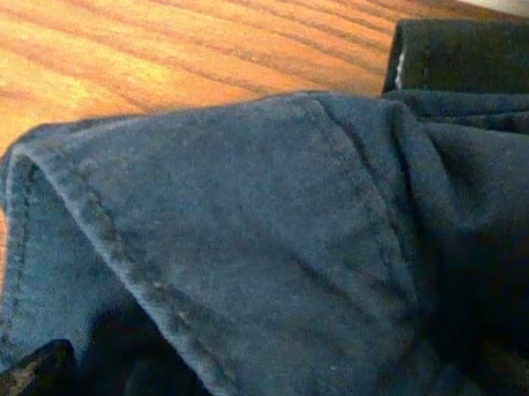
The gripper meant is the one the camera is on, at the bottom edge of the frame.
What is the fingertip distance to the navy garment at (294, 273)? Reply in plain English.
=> Around 0.026 m to the navy garment at (294, 273).
